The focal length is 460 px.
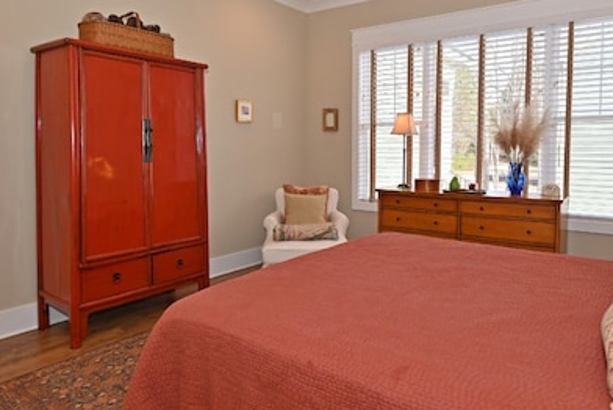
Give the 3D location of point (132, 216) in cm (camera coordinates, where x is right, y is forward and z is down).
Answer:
(-116, 323, 7)

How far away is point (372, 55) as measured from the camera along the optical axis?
15.2 feet

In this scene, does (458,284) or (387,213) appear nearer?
(458,284)

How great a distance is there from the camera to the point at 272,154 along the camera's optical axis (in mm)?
4938

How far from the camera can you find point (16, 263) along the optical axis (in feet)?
10.6

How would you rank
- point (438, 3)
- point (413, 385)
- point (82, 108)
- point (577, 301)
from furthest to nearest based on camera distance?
point (438, 3) → point (82, 108) → point (577, 301) → point (413, 385)

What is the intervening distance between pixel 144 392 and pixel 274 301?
0.49m

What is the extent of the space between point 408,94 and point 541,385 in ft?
12.3

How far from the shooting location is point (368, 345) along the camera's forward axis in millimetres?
1278

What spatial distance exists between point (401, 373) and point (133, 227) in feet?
8.37

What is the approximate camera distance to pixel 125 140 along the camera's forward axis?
10.4ft

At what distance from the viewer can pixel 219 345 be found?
1.41m

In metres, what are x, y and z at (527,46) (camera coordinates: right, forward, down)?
(1.90, 3.67, -1.36)

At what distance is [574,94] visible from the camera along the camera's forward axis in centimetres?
348

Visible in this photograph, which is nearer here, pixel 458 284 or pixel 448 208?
pixel 458 284

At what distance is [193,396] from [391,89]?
147 inches

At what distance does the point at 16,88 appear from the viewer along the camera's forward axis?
3.12 metres

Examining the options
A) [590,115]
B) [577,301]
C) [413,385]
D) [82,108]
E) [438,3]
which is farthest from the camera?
[438,3]

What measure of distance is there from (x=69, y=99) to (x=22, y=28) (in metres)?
0.72

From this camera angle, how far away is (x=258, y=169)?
480 cm

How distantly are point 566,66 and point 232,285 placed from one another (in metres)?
3.28

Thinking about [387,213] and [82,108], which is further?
[387,213]

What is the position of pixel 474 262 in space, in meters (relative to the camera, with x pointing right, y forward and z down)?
(0.80, 2.12, 0.27)
